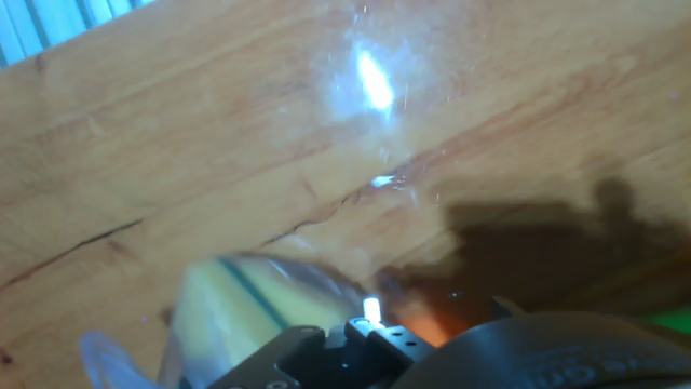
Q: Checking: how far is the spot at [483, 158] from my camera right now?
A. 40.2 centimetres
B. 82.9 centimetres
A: A.
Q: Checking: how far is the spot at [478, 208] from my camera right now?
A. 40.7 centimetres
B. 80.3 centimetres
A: A.
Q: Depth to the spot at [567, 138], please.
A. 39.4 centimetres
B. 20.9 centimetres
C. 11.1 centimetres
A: A.
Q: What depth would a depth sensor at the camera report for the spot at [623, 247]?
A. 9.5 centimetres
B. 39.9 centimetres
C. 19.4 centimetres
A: B.
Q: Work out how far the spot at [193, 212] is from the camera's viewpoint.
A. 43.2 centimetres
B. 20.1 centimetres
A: A.
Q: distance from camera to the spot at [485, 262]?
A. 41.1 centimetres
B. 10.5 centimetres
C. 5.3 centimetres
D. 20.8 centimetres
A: A.
